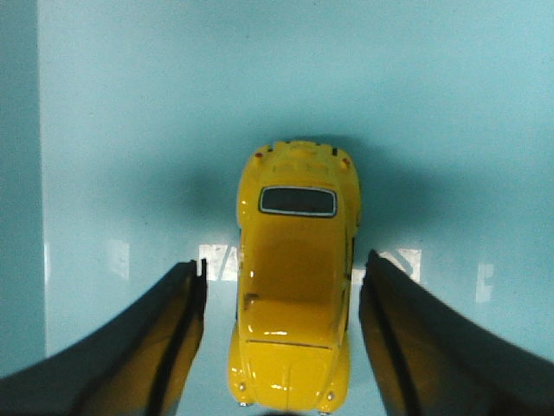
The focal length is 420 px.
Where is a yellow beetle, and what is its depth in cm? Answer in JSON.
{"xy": [299, 204], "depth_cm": 14.4}
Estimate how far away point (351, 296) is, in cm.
18.1
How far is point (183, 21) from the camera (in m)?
0.18
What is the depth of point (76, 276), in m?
0.19
